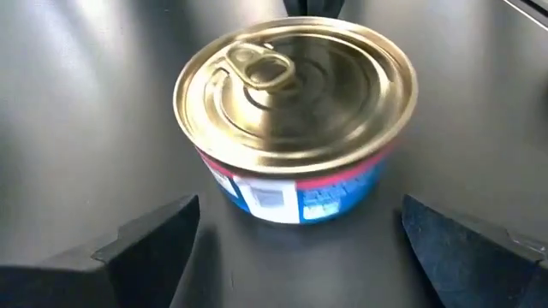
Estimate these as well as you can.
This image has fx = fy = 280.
I need to know: is the surface at (20, 174) nearer the camera than the tin at (295, 94) is? no
Less than 0.2 m between the lens and the surface at (318, 80)? yes
For this image, determine the depth of the surface at (283, 85). 0.097 m
what is distance of the surface at (243, 90) to the camera 0.098 m
